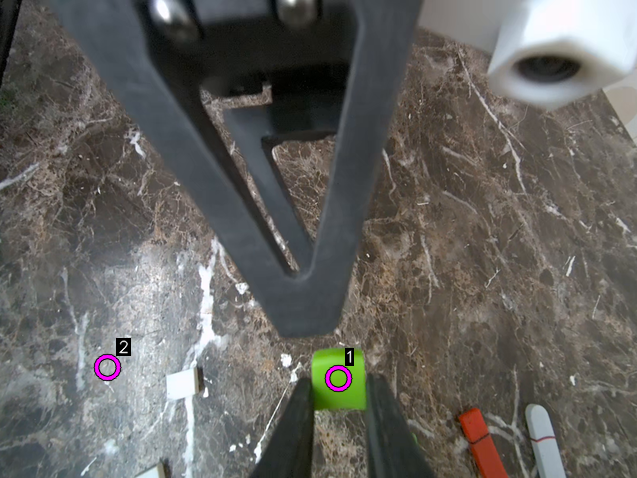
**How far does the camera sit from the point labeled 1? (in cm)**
9.0 cm.

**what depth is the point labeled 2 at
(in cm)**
19.9 cm.

